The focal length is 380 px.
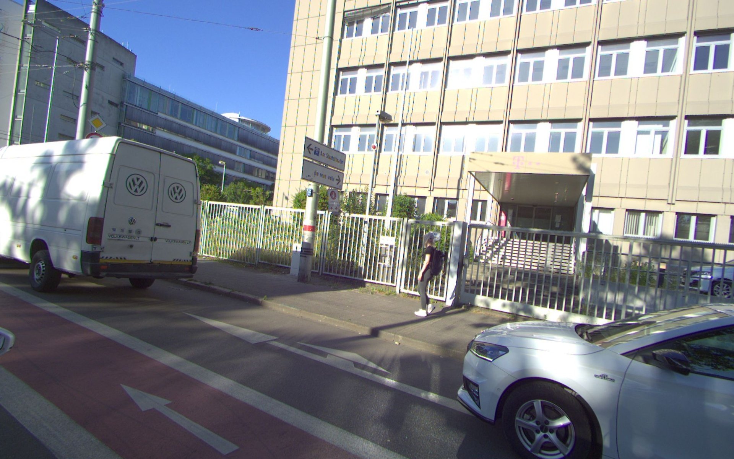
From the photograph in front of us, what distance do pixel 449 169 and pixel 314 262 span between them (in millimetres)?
17991

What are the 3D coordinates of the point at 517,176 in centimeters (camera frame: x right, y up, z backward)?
(650, 265, -1655)

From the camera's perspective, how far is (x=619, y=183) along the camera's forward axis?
22516mm

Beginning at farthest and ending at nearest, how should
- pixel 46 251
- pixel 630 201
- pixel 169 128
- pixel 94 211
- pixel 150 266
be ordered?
pixel 169 128 → pixel 630 201 → pixel 46 251 → pixel 150 266 → pixel 94 211

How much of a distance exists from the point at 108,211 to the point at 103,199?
7.2 inches

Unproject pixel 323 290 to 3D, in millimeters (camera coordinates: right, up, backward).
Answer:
(-1153, -1238, -9547)

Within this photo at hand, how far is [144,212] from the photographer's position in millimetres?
6152

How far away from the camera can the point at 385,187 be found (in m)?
29.1

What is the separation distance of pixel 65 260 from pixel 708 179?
2792 centimetres

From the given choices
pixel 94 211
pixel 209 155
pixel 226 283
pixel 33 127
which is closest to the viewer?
pixel 94 211

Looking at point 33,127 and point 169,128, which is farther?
point 169,128

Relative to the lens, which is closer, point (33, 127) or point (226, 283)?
point (226, 283)

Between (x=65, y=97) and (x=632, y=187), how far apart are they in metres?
65.3

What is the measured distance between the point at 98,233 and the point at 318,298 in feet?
14.2

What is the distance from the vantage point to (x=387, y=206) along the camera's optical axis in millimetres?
25305

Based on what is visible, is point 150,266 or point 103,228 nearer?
point 103,228

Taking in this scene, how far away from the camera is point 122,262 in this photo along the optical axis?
231 inches

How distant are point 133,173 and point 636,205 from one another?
25178 millimetres

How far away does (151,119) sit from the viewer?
2469 inches

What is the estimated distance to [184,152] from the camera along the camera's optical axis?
2707 inches

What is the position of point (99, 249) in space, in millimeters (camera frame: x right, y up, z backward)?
(-3843, -136, -5385)

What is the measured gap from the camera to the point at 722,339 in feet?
8.15

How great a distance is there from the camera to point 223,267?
38.7 ft
